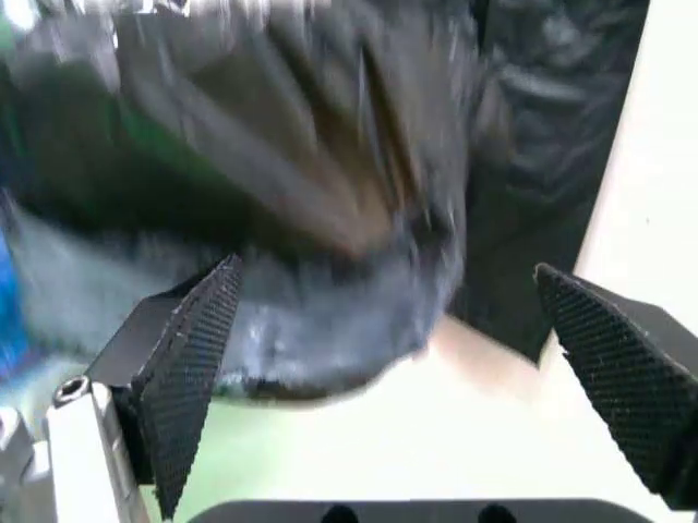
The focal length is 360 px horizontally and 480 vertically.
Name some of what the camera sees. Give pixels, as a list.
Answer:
- covered bin (307, 274)

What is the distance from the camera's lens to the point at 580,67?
34.6 cm

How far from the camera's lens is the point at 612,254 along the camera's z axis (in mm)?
366

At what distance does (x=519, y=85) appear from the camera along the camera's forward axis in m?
0.376

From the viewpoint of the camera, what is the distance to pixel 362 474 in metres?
0.492

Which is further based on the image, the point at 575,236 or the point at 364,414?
the point at 364,414

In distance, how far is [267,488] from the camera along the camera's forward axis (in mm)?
550

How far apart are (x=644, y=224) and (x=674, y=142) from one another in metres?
0.065

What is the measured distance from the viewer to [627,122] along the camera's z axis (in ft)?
1.192

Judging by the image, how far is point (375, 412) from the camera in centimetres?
48.5

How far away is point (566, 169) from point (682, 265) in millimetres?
128

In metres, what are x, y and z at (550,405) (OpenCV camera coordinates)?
(0.226, 0.118, 0.388)

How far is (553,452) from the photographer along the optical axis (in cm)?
38.5

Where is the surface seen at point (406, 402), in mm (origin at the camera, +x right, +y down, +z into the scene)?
(80, 137, 465)

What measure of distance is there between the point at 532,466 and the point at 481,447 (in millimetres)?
55

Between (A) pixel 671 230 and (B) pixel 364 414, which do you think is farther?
(B) pixel 364 414

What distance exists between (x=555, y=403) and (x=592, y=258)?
12.4cm

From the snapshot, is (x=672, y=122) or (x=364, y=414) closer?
(x=672, y=122)
